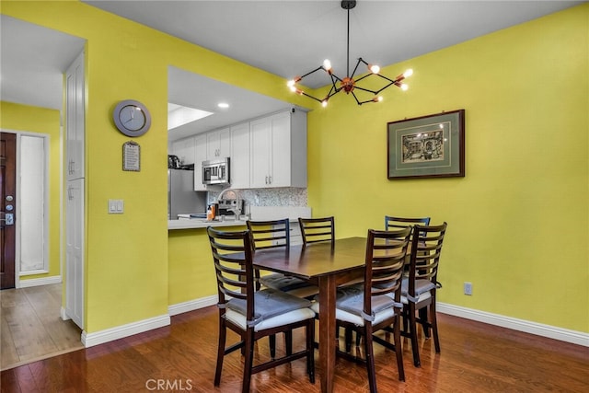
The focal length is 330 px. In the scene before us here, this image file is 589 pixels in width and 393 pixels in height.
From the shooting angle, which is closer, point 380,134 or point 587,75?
point 587,75

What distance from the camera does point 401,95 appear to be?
141 inches

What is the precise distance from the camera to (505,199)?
2.92 m

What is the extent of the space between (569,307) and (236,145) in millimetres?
4306

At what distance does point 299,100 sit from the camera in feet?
14.0

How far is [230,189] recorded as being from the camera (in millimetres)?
5055

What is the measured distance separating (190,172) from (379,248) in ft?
16.0

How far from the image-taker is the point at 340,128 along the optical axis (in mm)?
4172

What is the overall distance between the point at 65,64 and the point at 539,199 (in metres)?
4.35

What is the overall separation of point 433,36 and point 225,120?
9.70 feet

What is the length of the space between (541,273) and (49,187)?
5878 mm

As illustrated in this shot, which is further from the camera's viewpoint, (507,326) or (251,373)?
(507,326)

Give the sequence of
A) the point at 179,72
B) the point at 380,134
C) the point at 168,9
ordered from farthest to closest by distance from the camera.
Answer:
the point at 380,134 > the point at 179,72 > the point at 168,9

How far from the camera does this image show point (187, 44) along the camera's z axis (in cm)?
312

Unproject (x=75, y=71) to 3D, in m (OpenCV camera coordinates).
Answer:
(-1.94, -1.11, 2.90)

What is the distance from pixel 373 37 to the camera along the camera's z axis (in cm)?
306

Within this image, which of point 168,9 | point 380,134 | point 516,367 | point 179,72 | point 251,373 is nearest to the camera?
point 251,373

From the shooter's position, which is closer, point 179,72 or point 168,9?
point 168,9

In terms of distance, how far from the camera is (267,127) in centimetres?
460

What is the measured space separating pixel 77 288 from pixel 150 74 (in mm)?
1953

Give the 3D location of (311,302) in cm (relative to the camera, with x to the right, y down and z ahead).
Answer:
(11, 69, 213)

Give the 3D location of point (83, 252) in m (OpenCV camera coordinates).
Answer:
(-1.70, 0.45, 2.64)

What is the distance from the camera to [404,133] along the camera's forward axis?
353 centimetres
